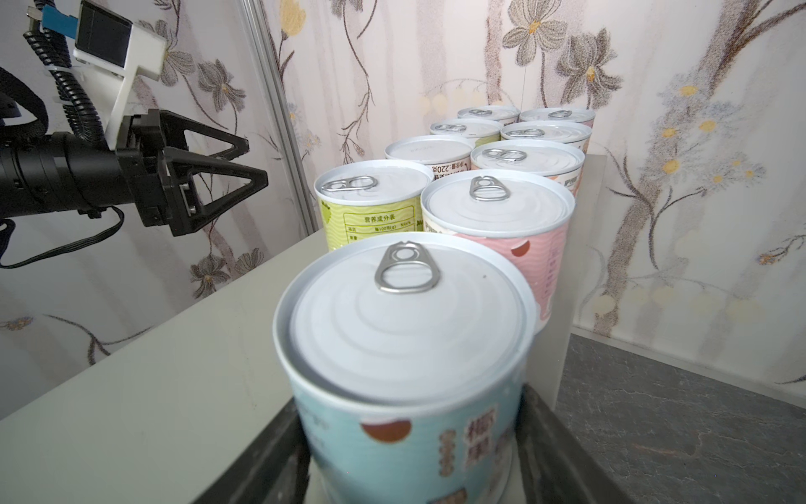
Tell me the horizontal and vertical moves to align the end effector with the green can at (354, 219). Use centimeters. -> 3.1 cm to the left, then 2.8 cm up
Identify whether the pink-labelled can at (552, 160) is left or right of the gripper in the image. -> right
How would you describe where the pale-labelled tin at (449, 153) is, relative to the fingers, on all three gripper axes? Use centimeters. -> 3.1 cm to the right, then 4.5 cm up, then 16.8 cm forward
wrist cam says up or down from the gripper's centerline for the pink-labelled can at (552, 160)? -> up
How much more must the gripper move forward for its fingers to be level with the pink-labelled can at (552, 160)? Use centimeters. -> 13.4 cm
